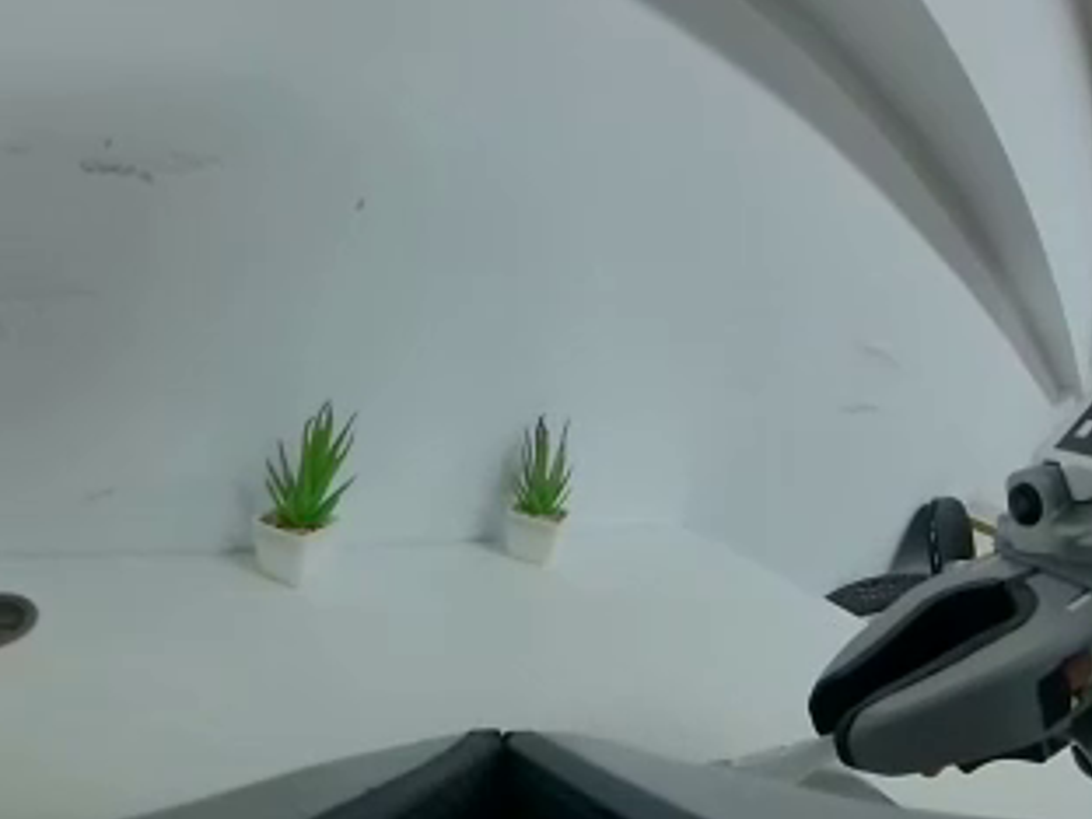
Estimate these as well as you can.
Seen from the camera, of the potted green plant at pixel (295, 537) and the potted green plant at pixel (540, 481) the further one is the potted green plant at pixel (540, 481).
